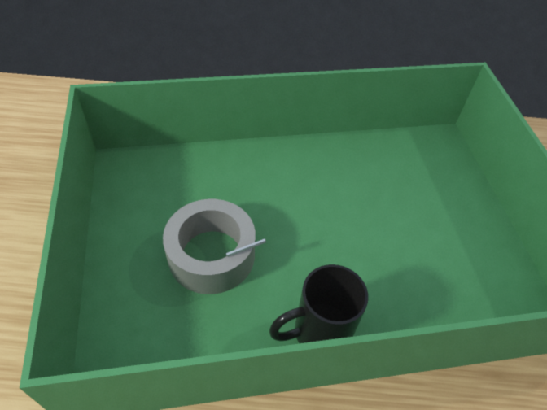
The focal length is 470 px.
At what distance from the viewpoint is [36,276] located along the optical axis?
1.940ft

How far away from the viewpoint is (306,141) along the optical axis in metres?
0.756

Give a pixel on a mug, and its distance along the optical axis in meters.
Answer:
[330,302], 0.572 meters

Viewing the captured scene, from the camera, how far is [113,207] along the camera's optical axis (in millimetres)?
658

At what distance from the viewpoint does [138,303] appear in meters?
0.572

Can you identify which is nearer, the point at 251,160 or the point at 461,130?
the point at 251,160

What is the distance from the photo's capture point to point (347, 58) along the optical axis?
2.222m

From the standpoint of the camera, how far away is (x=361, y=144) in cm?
75.9

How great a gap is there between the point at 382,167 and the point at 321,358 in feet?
1.204

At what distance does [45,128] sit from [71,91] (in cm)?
15.8

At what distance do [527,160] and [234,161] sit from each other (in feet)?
1.345

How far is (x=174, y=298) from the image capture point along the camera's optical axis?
579 millimetres

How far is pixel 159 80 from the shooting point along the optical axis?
649 mm

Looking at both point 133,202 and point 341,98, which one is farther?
point 341,98

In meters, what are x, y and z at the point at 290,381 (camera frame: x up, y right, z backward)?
(-0.183, 0.017, -0.493)

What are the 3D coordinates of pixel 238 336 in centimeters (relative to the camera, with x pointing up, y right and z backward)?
(-15.4, -4.1, -55.3)

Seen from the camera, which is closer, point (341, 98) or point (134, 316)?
point (134, 316)

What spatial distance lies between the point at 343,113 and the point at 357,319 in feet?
1.224
